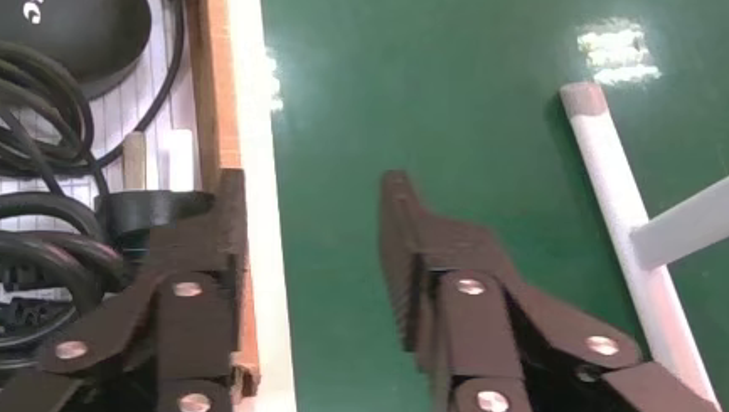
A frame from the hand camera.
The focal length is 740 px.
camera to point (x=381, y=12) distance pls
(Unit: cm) It's 112.8 centimeters away.
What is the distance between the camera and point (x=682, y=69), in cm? Its depth is about 122.4 centimeters.
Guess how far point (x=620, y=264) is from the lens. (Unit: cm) I'd say 108.9 centimeters.
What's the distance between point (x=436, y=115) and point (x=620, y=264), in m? Around 0.334 meters, point to point.
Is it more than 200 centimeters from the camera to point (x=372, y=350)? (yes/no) No
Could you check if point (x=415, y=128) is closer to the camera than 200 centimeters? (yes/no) Yes
